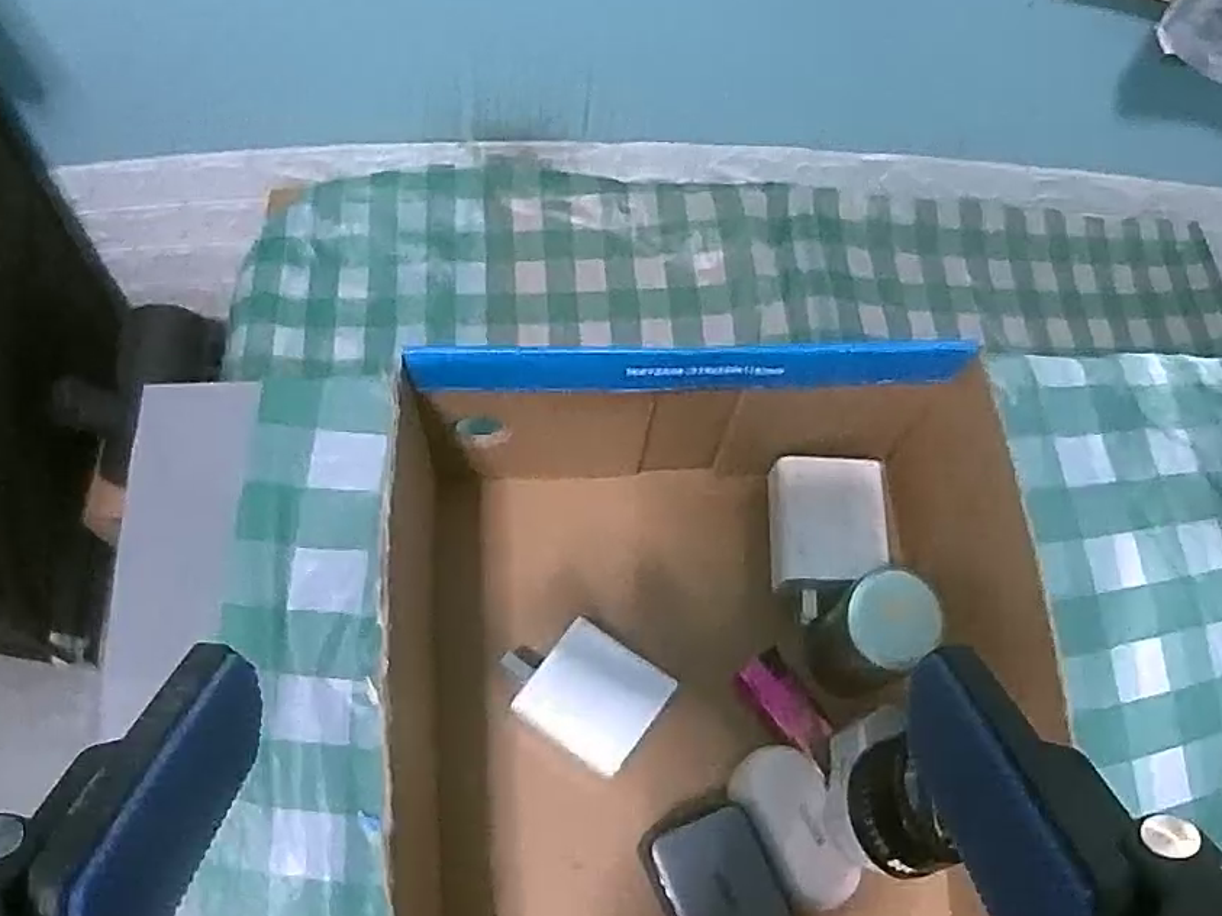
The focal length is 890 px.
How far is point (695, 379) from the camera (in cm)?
33.0
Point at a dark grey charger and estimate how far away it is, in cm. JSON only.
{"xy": [719, 889], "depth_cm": 29.5}
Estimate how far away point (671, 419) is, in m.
0.364
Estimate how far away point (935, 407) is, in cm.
35.9
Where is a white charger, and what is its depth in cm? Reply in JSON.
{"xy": [828, 519], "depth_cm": 37.6}
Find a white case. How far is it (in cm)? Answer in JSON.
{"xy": [796, 823], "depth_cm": 31.3}
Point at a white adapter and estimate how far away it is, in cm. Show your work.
Position in the image: (593, 693)
Edge pixels: (545, 738), (615, 638)
Apparent size = √((615 − 545)² + (738 − 638)²) = 122 px
Physical size ≈ 4.9 cm
Depth = focal length × physical size ÷ apparent size = 890 × 4.9 ÷ 122 = 35.7 cm
